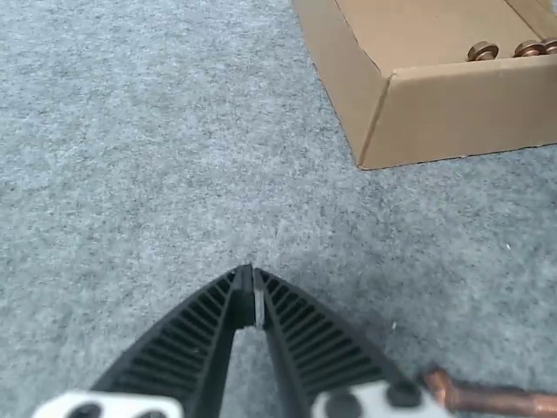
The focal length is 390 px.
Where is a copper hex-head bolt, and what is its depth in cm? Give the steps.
Location: (484, 51)
Opposite edges: (469, 50), (498, 50)
Apparent span = 498 − 469 = 29 px
Actual span ≈ 2.0 cm
Depth = focal length × actual span ÷ apparent span = 390 × 2.0 ÷ 29 = 26.9 cm
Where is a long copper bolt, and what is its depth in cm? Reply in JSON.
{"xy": [457, 396], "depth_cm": 15.8}
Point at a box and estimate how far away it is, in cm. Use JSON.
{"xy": [412, 104], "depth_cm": 19.3}
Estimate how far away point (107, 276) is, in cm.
18.8
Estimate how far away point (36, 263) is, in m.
0.191
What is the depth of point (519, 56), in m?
0.283
